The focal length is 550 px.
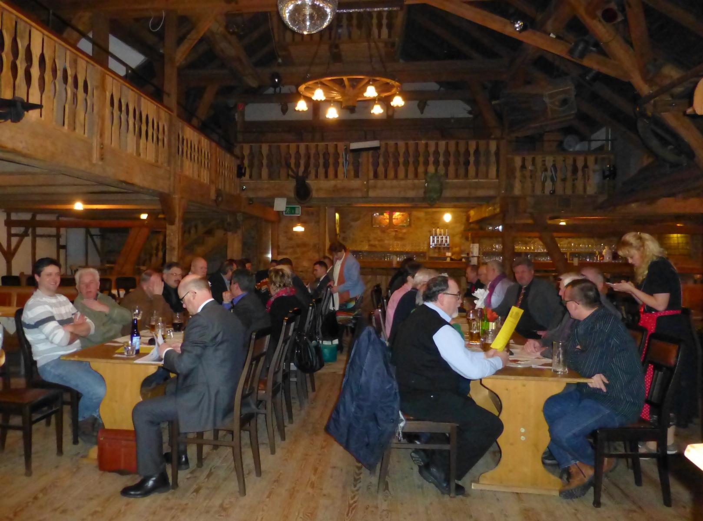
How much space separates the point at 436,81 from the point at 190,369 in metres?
10.1

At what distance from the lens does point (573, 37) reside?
27.9 feet

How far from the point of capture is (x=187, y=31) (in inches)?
404

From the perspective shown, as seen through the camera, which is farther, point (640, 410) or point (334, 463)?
point (334, 463)

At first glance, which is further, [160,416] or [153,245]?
[153,245]

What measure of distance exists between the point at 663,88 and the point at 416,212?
9.43 metres

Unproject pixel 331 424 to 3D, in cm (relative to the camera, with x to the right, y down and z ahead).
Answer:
(-12, 100, 334)

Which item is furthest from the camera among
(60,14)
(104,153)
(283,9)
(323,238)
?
(323,238)

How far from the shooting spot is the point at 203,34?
338 inches

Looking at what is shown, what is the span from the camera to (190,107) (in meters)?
13.2

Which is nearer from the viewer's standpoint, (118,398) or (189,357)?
(189,357)

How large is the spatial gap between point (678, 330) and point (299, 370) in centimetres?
317

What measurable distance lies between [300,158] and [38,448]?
7943 mm

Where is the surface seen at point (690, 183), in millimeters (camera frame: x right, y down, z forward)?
(4088, -924, 6637)

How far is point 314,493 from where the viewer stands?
3.41 metres

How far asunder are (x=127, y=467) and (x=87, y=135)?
11.2 feet

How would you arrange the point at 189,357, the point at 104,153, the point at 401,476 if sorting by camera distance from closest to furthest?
the point at 189,357 → the point at 401,476 → the point at 104,153

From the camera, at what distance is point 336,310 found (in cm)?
803

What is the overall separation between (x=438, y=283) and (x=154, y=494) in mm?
2129

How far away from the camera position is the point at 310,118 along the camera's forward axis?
1462 centimetres

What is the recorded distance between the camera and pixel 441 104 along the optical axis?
47.4ft

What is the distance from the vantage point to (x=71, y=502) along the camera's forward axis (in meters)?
3.22

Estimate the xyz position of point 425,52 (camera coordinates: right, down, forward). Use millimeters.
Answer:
(1801, -5064, 13383)
